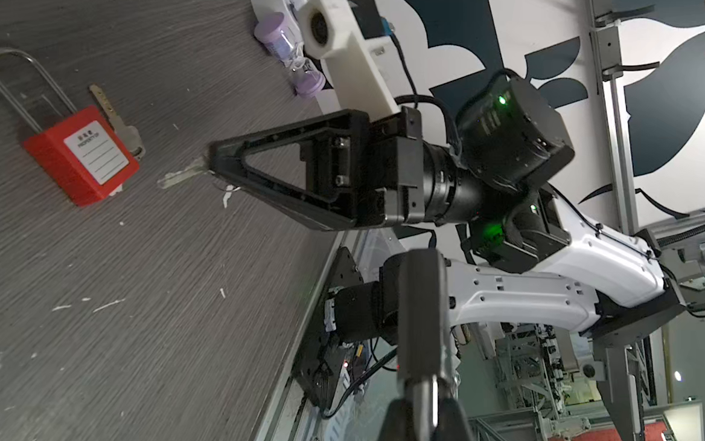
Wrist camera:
What distance is pixel <448, 100> from the camera at? A rough figure will do. Answer: approximately 66 cm
Tell me the distance from the camera to pixel <576, 161>. A rough figure will do. Answer: approximately 66 cm
Next: pixel <222, 245> or pixel <49, 202>, which is closer to the camera? Answer: pixel <49, 202>
What's the z-distance of pixel <505, 40> from the camera? A rough figure will do. Answer: approximately 59 cm
Which sits in front relative to the camera, pixel <611, 265> or pixel <161, 435>? Answer: pixel <161, 435>
